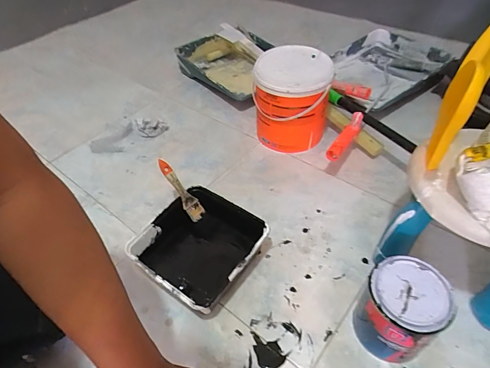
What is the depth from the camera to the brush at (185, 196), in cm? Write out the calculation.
Edges: (158, 159), (200, 218)
Actual size across the view ≈ 14.7 cm
Apparent size = sqrt((200 - 158)^2 + (218 - 159)^2) = 72 px
Focal length ≈ 330 px
Depth = focal length * actual size / apparent size = 330 * 14.7 / 72 = 67.4 cm
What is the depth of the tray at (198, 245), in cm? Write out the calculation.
Edges: (229, 201), (162, 286)
Actual size across the view ≈ 20.5 cm
Apparent size = sqrt((229 - 162)^2 + (286 - 201)^2) = 108 px
Depth = focal length * actual size / apparent size = 330 * 20.5 / 108 = 62.6 cm
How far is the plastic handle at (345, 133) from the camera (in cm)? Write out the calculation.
Edges: (363, 114), (328, 160)
Actual size across the view ≈ 13.3 cm
Apparent size = sqrt((363 - 328)^2 + (160 - 114)^2) = 58 px
Depth = focal length * actual size / apparent size = 330 * 13.3 / 58 = 75.7 cm
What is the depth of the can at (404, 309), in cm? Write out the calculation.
Edges: (361, 344), (440, 272)
Actual size across the view ≈ 15.9 cm
Apparent size = sqrt((440 - 361)^2 + (344 - 272)^2) = 107 px
Depth = focal length * actual size / apparent size = 330 * 15.9 / 107 = 49.0 cm
